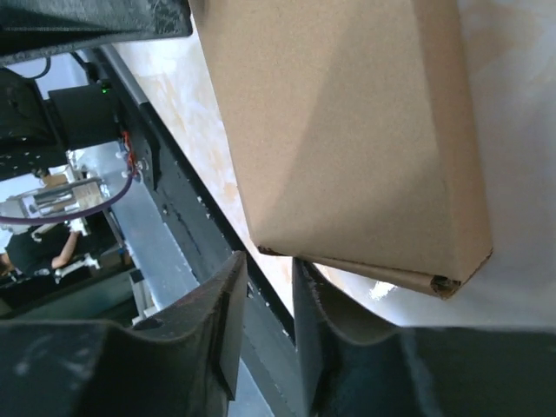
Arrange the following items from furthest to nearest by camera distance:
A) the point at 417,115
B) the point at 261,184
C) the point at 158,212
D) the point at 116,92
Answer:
the point at 158,212, the point at 116,92, the point at 261,184, the point at 417,115

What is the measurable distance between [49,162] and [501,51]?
0.385m

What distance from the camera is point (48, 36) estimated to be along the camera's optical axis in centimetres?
11.4

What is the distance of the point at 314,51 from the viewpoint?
8.6 centimetres

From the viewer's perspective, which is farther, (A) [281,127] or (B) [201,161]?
(B) [201,161]

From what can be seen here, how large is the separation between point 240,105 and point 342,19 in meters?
0.053

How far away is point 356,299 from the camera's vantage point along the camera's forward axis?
0.155m

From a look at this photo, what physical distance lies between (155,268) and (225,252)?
361 millimetres

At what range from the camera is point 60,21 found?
11.0 centimetres

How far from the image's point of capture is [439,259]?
0.258ft

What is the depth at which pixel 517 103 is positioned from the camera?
77 millimetres

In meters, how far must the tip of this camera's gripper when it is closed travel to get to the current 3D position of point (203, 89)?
0.120

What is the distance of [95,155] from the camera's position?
0.731 m

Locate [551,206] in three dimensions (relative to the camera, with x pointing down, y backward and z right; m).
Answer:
(-0.001, -0.079, 0.064)

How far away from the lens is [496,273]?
96 mm

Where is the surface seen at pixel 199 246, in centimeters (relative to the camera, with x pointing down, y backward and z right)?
(3.3, -31.9, -7.3)

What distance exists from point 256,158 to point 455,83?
0.069 metres

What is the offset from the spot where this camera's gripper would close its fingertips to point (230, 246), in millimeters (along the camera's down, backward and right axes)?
(7, -112, -32)

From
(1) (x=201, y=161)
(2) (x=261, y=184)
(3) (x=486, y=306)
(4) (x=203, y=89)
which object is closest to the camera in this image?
(3) (x=486, y=306)

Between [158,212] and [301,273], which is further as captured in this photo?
[158,212]

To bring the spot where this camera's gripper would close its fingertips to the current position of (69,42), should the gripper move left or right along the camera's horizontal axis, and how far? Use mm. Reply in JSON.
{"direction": "left", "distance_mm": 67}

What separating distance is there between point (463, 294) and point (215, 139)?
0.168 metres

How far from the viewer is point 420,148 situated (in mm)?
73

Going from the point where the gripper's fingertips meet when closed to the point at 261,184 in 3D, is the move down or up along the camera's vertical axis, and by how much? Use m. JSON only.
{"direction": "up", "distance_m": 0.030}

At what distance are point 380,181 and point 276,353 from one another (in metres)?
0.205

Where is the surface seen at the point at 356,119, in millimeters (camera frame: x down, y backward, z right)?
(-22, -83, 19)

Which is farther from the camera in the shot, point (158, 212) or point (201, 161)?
point (158, 212)
